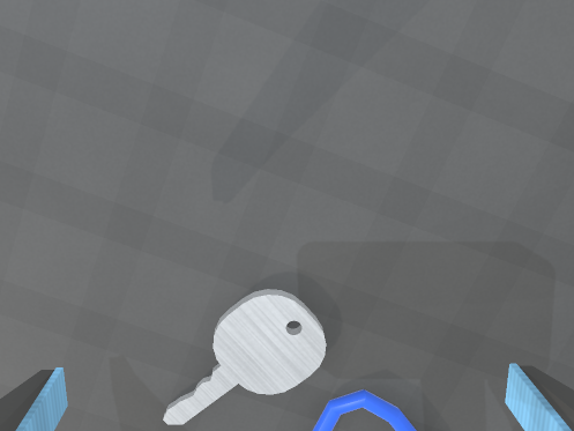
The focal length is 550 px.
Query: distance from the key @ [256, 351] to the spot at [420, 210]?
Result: around 5.4 centimetres
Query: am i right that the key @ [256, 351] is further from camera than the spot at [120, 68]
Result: yes
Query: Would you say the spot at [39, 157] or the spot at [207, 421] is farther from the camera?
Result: the spot at [207, 421]
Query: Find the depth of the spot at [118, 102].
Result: around 12.2 centimetres
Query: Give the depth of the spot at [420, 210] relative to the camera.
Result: around 13.3 centimetres
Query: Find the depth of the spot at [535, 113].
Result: around 12.7 centimetres
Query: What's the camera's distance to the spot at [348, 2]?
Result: around 11.8 centimetres
